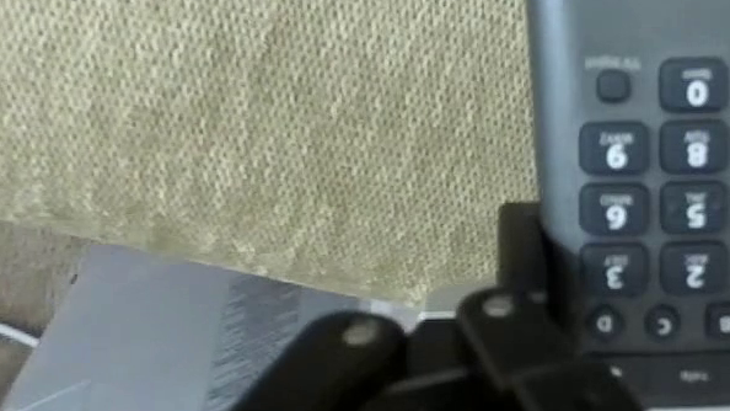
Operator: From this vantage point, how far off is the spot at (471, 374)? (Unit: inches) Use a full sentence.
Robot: The distance from the camera to the spot at (471, 374) is 4.6 in.
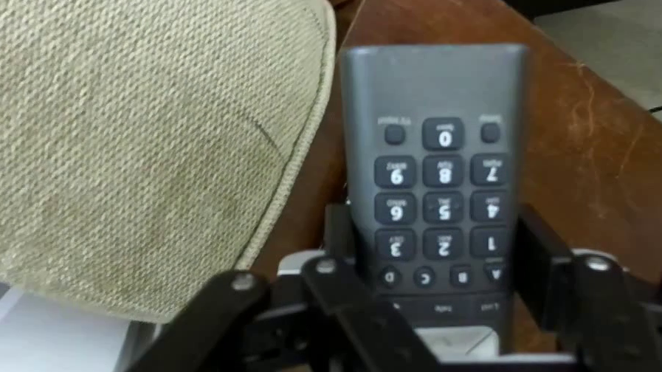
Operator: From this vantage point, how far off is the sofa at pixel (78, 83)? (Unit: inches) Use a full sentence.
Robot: The distance from the camera to the sofa at pixel (78, 83) is 9.4 in.
